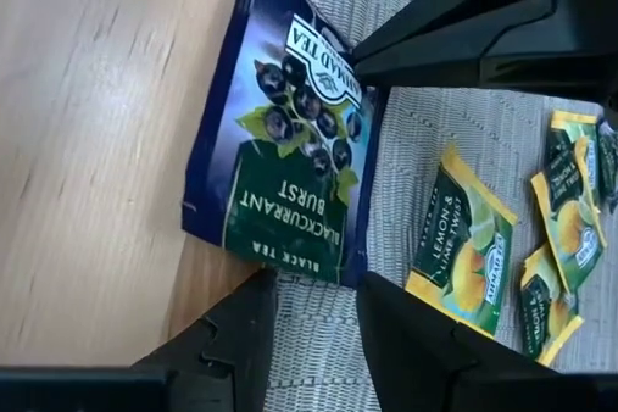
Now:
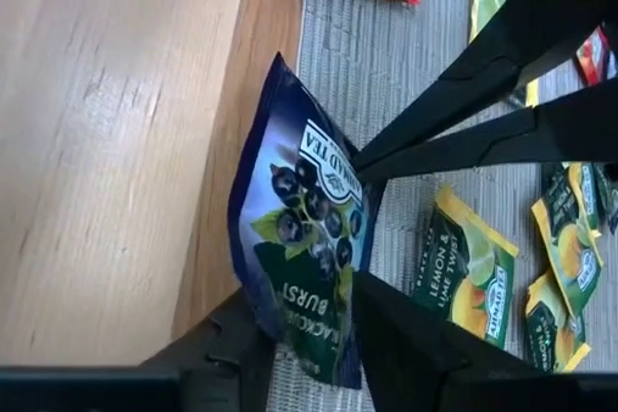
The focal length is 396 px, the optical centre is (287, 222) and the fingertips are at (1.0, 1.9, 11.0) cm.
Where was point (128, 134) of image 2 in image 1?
[139, 83]
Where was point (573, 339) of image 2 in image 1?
[566, 312]
